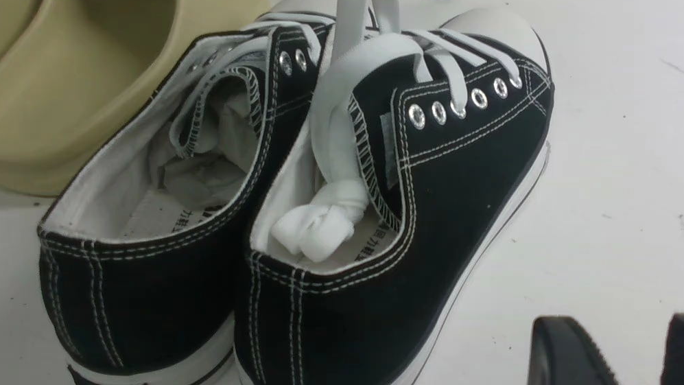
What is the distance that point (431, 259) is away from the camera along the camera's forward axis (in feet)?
0.701

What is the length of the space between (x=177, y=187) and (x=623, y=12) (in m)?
0.366

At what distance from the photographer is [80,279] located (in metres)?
0.181

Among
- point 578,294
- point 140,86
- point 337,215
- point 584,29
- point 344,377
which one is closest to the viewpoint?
point 344,377

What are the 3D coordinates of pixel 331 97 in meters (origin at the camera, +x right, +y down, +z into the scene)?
(-0.004, -0.035, 0.230)

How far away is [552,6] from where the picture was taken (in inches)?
18.69

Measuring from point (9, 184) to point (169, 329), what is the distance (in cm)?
16.2

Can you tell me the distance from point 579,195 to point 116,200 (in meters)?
0.221

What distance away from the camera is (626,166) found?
33.4 centimetres

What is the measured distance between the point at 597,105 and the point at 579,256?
0.433 feet

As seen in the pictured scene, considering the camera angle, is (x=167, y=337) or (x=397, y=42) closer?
(x=167, y=337)

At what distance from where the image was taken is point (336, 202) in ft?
0.765

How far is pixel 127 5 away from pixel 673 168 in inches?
13.19

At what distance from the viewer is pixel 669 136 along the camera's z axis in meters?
0.354

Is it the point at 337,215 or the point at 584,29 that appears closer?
the point at 337,215

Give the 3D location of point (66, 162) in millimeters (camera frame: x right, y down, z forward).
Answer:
(-130, -14, 304)

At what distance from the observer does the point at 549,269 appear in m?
0.280

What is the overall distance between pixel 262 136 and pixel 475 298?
11.5cm

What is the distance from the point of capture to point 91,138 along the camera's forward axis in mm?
306

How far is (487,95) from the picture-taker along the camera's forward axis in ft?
0.921

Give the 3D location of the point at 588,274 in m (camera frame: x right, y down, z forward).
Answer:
(0.112, 0.037, 0.278)

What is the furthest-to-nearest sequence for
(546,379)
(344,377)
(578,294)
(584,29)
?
(584,29), (578,294), (344,377), (546,379)

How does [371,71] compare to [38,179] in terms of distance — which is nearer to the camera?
[371,71]
